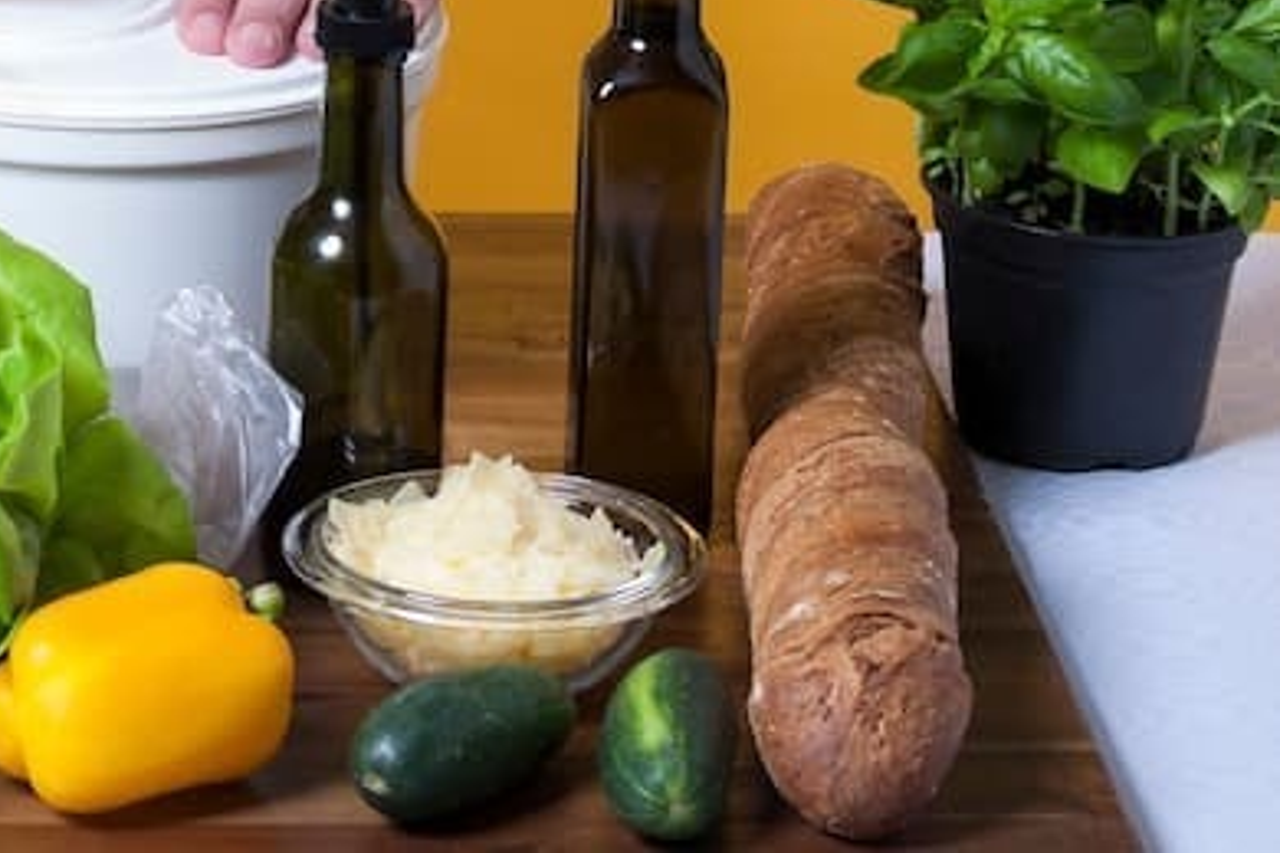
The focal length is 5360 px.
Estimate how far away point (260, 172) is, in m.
1.98
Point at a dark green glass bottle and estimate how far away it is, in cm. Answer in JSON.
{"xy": [651, 211], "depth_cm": 196.9}
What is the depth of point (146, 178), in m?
1.97
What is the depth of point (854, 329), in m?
2.08
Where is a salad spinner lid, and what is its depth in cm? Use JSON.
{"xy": [24, 41], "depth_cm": 201.2}
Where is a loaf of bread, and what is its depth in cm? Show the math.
Position in the image: (848, 513)
Edges: (822, 165), (868, 834)
Apparent size = √((868 - 822)² + (834 - 165)²) = 671 px
Actual size ≈ 23.6 cm
Distance = focal length · actual size / apparent size = 5360 · 23.6 / 671 = 188.5 cm
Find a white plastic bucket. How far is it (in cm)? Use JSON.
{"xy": [50, 116], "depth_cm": 195.4}
